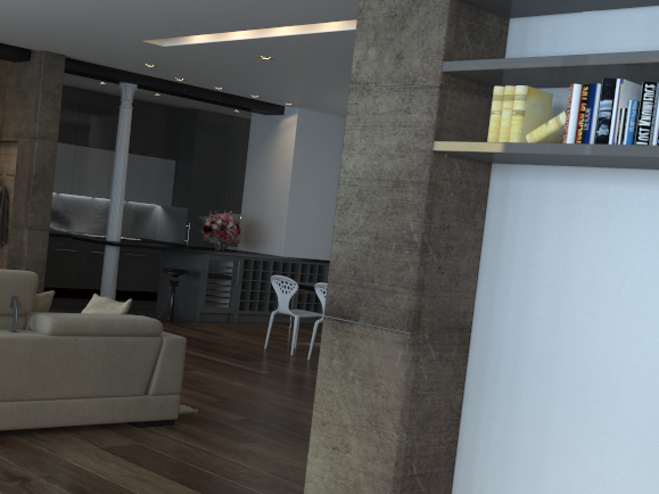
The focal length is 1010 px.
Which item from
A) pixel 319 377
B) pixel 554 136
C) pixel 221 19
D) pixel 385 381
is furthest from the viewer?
pixel 221 19

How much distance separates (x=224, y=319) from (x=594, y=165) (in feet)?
32.7

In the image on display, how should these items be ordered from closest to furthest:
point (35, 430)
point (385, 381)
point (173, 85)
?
point (385, 381), point (35, 430), point (173, 85)

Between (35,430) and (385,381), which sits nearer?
(385,381)

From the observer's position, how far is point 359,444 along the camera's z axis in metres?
4.24

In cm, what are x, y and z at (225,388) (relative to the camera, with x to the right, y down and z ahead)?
(-85, 116, 819)

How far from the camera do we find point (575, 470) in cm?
396

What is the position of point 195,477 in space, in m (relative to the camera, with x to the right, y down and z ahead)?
(-0.71, 1.22, 5.29)

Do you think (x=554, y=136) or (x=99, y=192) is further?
(x=99, y=192)

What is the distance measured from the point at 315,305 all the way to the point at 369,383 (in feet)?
34.7

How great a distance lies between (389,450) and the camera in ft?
13.5

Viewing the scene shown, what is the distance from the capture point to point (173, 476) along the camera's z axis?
5.27 metres

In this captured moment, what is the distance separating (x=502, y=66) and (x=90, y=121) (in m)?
11.7

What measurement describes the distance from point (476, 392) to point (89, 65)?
8.83 meters

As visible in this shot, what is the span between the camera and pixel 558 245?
4.10 meters

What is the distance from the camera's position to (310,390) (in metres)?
8.55

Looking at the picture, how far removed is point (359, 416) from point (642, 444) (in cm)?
115

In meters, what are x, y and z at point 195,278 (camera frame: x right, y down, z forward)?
(-1.76, 0.41, 13.16)

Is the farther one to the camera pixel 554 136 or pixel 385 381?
pixel 385 381

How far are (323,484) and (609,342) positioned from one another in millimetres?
1377

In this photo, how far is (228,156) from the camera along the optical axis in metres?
16.0

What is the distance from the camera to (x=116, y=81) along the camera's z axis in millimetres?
12436

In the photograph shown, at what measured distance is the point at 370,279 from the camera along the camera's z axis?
4.26 metres
